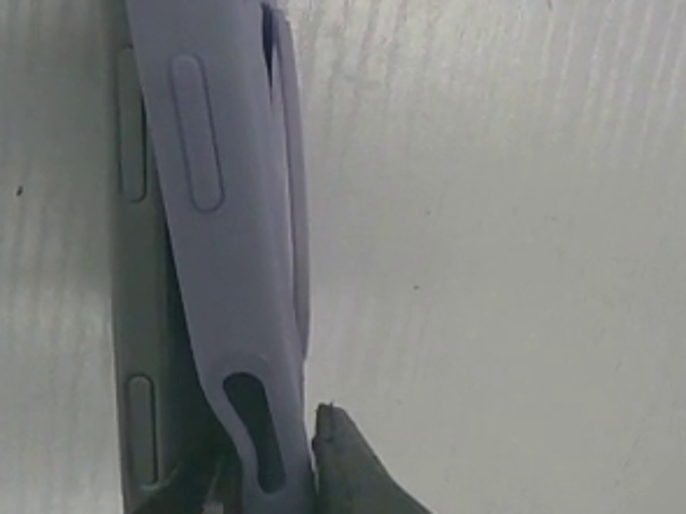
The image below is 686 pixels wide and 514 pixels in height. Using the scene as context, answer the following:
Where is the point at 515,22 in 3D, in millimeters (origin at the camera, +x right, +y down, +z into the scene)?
(33, -45, 179)

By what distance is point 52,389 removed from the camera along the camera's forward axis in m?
0.184

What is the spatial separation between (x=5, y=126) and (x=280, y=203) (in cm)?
7.9

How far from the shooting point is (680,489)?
0.751ft

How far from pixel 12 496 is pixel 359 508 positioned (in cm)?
12.1

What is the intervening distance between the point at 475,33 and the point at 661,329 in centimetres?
8.3

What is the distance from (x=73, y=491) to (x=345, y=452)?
9.9 cm

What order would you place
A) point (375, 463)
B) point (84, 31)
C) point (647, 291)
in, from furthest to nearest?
point (647, 291)
point (84, 31)
point (375, 463)

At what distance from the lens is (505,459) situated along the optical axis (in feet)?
0.704

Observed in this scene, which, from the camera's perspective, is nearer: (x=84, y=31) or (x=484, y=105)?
(x=84, y=31)

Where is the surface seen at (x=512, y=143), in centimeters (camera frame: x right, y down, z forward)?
(3.4, -2.3, 18.8)

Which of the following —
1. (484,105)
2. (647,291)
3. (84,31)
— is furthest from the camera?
(647,291)

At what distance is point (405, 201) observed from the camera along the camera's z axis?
0.187m

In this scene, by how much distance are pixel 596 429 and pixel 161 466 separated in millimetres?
127

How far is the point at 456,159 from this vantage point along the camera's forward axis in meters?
0.186

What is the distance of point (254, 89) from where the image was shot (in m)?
0.101

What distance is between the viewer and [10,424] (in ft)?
0.607

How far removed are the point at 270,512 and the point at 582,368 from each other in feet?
0.371

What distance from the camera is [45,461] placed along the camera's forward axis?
19.0 centimetres

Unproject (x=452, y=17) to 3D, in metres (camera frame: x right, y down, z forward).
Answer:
(0.020, -0.045, 0.176)

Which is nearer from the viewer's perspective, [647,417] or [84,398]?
[84,398]

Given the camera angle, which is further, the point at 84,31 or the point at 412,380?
the point at 412,380

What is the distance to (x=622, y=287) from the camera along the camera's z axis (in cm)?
20.5
